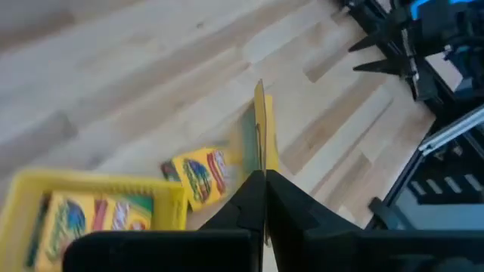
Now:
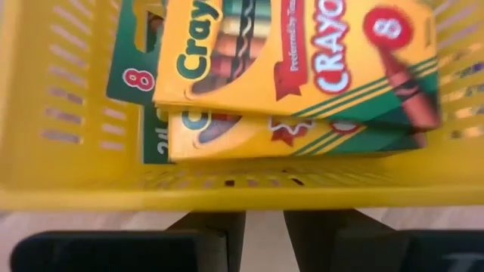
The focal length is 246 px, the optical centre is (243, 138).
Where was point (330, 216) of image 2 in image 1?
on the gripper
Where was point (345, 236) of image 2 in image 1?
on the gripper
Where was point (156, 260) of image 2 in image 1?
on the gripper
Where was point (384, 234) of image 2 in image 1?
on the gripper
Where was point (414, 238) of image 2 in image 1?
on the gripper
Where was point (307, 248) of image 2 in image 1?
on the gripper
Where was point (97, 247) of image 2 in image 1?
on the gripper
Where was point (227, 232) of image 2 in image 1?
on the gripper
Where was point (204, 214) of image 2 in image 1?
on the gripper
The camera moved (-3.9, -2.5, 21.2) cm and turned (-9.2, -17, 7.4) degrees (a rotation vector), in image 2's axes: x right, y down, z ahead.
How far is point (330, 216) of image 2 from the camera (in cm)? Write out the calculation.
In image 1: it moves with the camera, so can't triangulate
Estimated depth: about 6.5 cm
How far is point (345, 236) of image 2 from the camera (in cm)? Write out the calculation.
In image 1: it moves with the camera, so can't triangulate
Estimated depth: about 5.5 cm
